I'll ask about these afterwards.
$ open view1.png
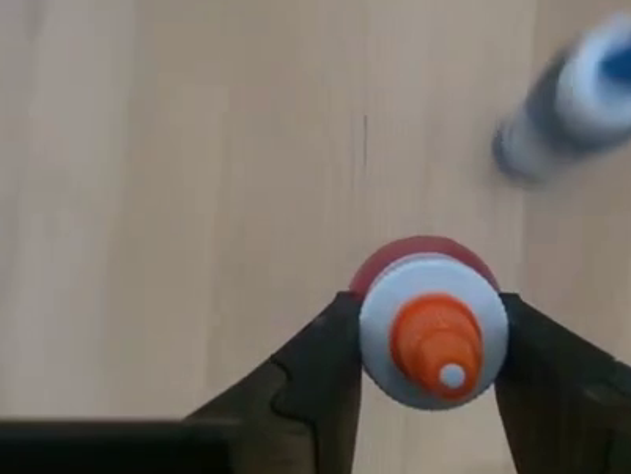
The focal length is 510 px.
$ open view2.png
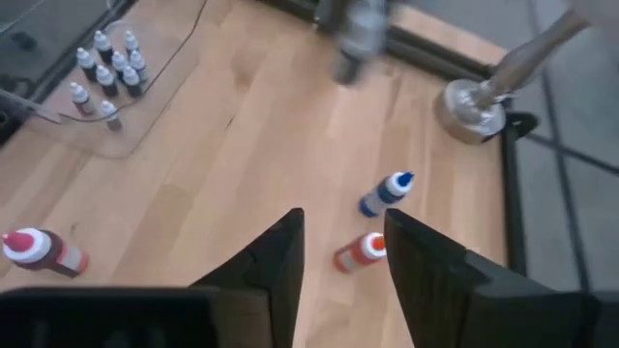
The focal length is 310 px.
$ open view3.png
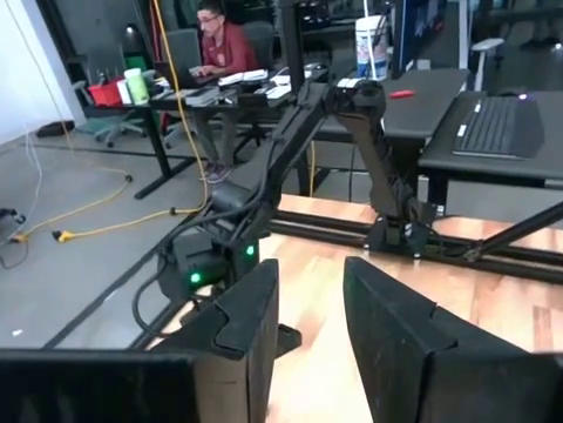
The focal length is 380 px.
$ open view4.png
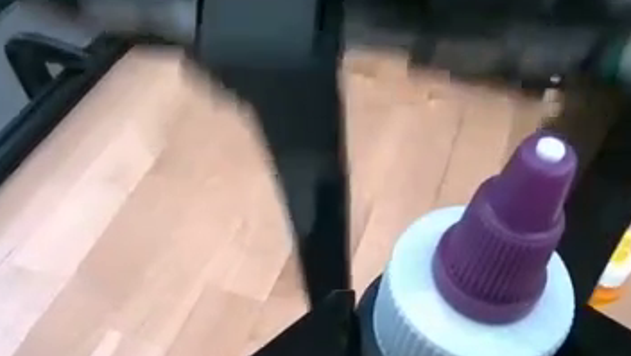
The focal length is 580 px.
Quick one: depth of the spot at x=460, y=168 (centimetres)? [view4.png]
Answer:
50.4 centimeters.
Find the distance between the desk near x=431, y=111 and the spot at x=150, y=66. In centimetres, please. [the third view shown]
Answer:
258.7 centimeters.
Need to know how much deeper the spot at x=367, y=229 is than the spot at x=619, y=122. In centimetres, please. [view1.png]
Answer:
9.6 centimeters.
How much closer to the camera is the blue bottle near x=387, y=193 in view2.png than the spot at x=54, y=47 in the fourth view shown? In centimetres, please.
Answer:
16.9 centimeters.
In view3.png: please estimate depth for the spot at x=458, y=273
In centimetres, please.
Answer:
74.8 centimeters.
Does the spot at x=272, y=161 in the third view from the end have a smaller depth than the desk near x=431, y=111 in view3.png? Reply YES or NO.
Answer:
YES.
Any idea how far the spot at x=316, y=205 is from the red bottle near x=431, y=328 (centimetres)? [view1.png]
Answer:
15.8 centimeters.
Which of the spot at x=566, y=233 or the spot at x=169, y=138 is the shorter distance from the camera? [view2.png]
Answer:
The spot at x=169, y=138.
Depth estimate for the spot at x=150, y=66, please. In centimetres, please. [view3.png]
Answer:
303.9 centimeters.
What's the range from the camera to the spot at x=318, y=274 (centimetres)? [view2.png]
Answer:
40.9 centimeters.
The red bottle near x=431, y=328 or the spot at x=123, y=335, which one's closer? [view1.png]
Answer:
The red bottle near x=431, y=328.
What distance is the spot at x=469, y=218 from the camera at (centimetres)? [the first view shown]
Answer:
22.4 centimeters.
